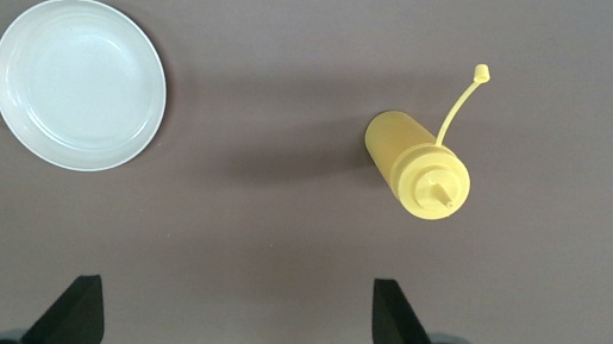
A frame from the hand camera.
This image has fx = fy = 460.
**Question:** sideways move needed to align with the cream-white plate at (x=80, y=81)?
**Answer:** 209 millimeters left, approximately.

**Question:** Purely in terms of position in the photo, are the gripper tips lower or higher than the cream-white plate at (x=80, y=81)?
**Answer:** In the photo, the gripper tips appear lower than the cream-white plate at (x=80, y=81).

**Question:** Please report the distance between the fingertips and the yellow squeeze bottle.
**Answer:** Approximately 259 millimeters.

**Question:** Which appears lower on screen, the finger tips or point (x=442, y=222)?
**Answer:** In the photo, the finger tips appear lower than point (x=442, y=222).

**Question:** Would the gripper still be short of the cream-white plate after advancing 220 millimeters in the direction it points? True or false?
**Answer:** True.

